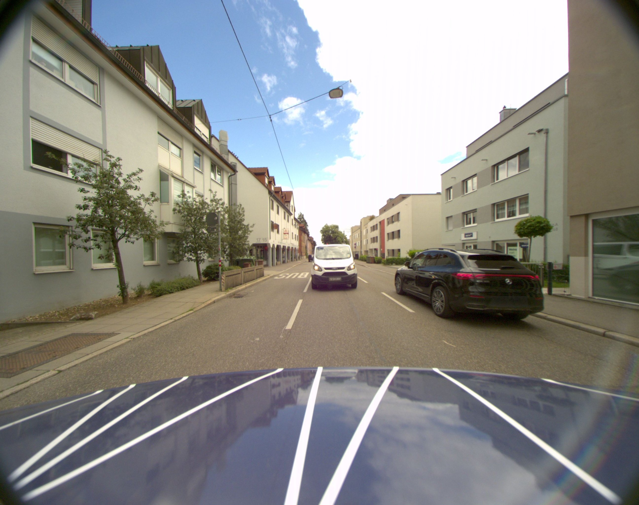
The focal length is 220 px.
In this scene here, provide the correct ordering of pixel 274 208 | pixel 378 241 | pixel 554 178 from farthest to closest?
pixel 378 241
pixel 274 208
pixel 554 178

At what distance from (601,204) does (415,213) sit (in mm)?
24934

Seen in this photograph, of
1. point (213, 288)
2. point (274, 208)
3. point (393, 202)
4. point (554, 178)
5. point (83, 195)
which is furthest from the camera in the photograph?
point (393, 202)

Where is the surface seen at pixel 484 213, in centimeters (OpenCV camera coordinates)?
(1233, -315, 1692)

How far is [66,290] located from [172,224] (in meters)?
4.71

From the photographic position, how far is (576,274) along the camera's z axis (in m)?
6.95

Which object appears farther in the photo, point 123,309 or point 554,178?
point 554,178

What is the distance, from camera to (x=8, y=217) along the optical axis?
560cm

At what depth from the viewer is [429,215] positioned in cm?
3030

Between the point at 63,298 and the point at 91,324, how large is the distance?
7.17 feet

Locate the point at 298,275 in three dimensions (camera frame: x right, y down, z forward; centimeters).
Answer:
(-183, 162, 1817)

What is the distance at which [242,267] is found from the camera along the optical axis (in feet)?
59.9

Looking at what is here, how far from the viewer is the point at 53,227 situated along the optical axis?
21.3 ft

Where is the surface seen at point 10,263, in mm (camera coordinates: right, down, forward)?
(-7769, 221, 5623)

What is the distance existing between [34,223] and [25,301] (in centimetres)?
208

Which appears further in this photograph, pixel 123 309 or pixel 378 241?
pixel 378 241

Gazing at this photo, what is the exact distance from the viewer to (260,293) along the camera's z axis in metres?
10.3

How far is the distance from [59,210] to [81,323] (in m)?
3.68

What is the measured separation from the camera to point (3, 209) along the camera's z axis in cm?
551

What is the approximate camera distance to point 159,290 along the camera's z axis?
8.57 metres

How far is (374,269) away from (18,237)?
22.4m

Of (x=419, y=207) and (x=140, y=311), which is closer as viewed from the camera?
(x=140, y=311)

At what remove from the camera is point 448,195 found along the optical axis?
72.1 feet
